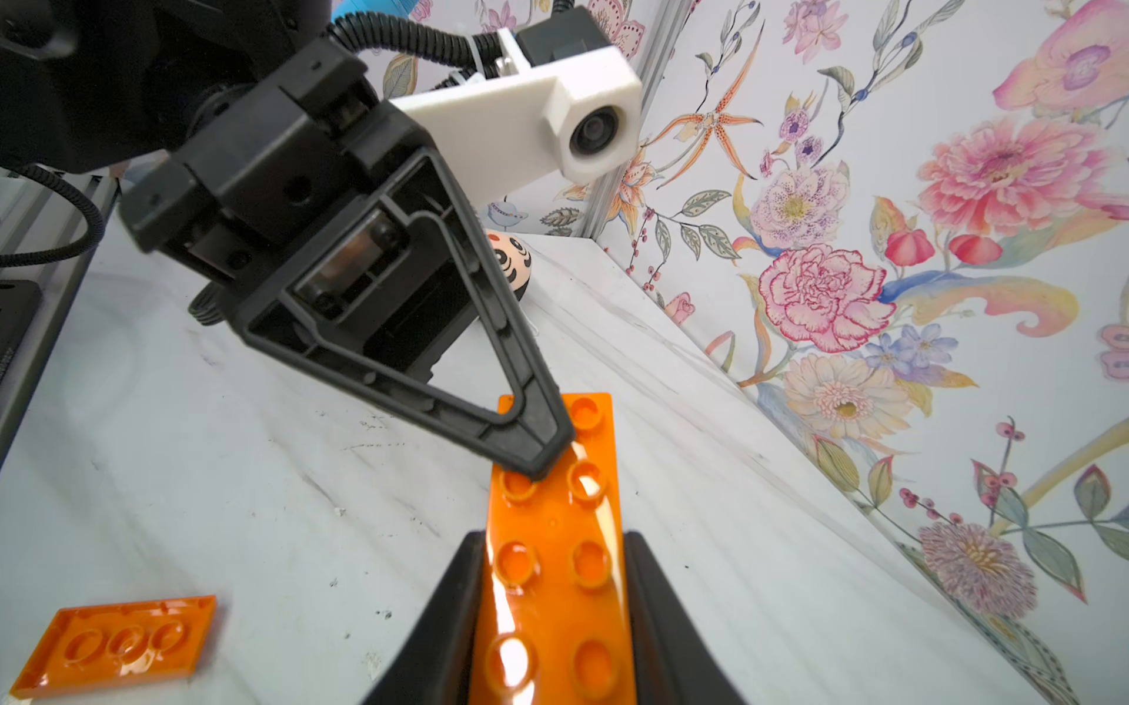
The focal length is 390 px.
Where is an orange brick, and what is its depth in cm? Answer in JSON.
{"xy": [554, 623], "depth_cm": 7.5}
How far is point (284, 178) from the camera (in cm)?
8.7
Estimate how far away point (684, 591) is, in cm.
32.3
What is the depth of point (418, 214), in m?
0.09
